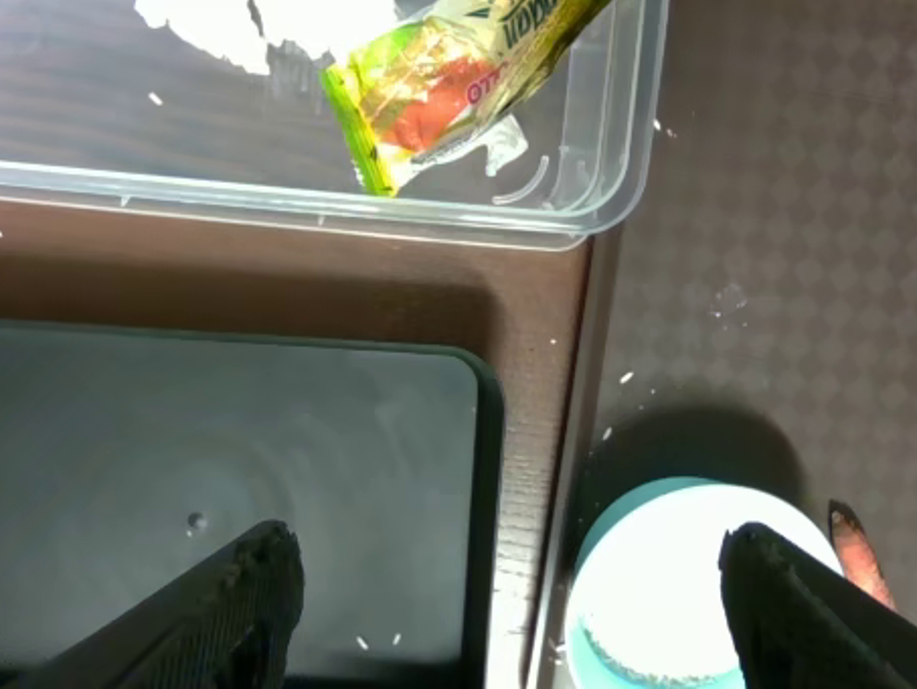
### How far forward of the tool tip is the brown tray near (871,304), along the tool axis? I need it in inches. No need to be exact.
8 in

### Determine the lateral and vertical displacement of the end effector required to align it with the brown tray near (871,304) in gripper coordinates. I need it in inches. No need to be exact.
right 7 in, down 2 in

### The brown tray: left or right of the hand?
right

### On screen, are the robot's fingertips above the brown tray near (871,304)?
no

